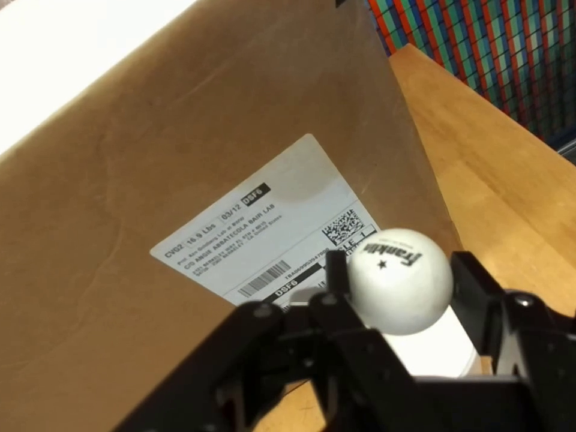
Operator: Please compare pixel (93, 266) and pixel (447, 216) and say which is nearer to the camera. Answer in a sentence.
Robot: When pixel (93, 266) and pixel (447, 216) are compared by distance to the camera, the closer is pixel (93, 266).
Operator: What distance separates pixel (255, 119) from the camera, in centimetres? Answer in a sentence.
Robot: Pixel (255, 119) has a depth from the camera of 19.4 cm.
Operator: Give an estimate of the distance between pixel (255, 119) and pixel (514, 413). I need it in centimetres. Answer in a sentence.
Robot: The estimated distance from pixel (514, 413) to pixel (255, 119) is 14.9 cm.
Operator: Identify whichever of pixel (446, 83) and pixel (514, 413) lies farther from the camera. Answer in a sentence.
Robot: Of the two, pixel (446, 83) and pixel (514, 413), the farther is pixel (446, 83).
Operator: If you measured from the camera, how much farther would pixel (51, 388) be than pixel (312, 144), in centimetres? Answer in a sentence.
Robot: The camera's distance to pixel (51, 388) is greater than its distance to pixel (312, 144) by 6.2 cm.
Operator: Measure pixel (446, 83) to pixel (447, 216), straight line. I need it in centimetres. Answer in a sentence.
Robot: Going straight from pixel (446, 83) to pixel (447, 216) covers 26.6 cm.
